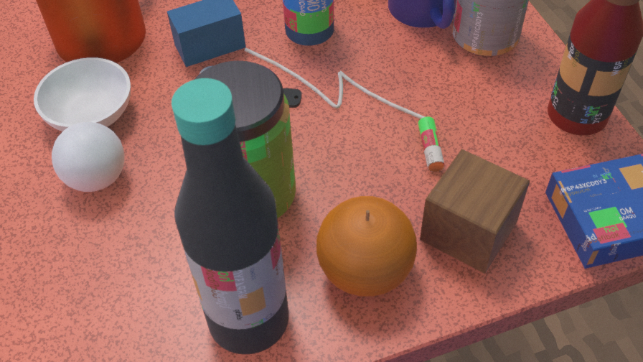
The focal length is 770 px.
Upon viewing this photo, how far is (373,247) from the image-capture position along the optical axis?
0.52 meters

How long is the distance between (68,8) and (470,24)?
357mm

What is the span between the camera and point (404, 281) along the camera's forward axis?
1.900 ft

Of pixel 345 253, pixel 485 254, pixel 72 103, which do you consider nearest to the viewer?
pixel 345 253

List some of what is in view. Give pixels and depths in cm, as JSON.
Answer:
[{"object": "block", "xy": [207, 30], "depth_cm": 70.3}, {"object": "bottle", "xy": [227, 224], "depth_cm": 42.7}, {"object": "bowl", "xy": [83, 93], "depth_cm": 70.1}]

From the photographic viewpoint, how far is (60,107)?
68.9cm

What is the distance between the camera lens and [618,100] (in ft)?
5.76

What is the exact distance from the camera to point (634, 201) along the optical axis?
0.58 meters

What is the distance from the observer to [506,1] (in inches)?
26.20

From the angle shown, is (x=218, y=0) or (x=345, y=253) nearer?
(x=345, y=253)

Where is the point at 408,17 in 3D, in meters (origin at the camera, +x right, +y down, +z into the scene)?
(0.085, -0.159, 0.745)

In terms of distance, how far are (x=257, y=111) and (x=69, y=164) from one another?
0.17 m

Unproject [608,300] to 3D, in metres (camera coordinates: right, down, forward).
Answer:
(0.541, 0.225, 1.447)

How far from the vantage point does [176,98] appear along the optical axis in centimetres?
38.2

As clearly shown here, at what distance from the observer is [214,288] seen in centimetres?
47.4

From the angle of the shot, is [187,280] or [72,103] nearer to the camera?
[187,280]

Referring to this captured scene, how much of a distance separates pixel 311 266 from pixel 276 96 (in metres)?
0.14

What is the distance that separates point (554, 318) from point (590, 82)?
907mm
